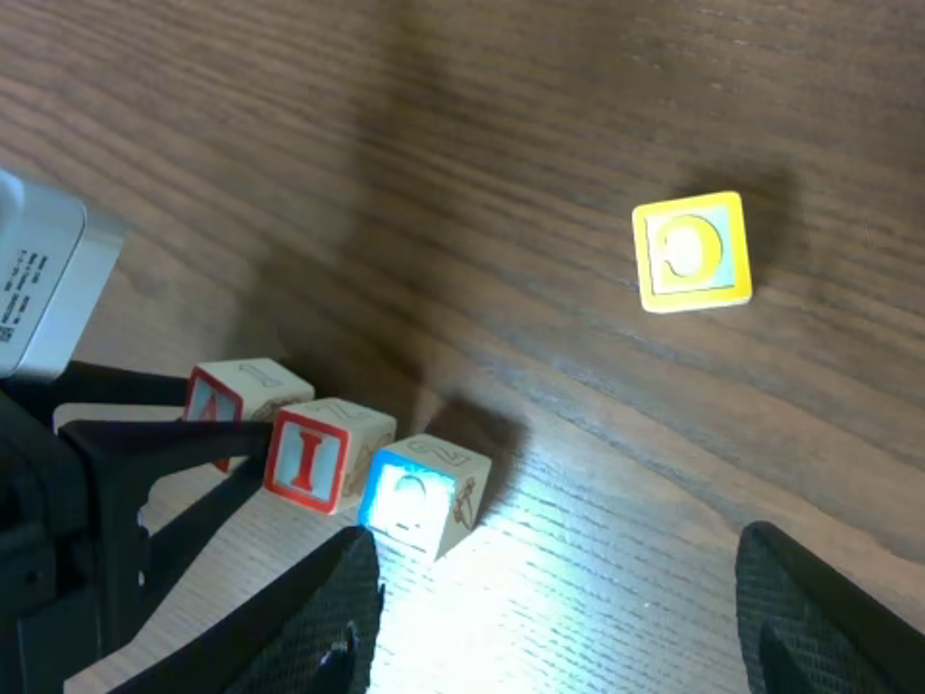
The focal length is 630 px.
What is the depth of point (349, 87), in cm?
23.5
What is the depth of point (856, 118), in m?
0.186
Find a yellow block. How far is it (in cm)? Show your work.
Pixel: (688, 251)
Edges: (684, 198), (699, 309)
Apparent size = √((699 − 684)² + (309 − 198)²) = 112 px
Physical size ≈ 3.1 cm
Distance from the camera = focal length × physical size / apparent size = 630 × 3.1 / 112 = 17.4 cm
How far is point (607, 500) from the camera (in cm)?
20.9
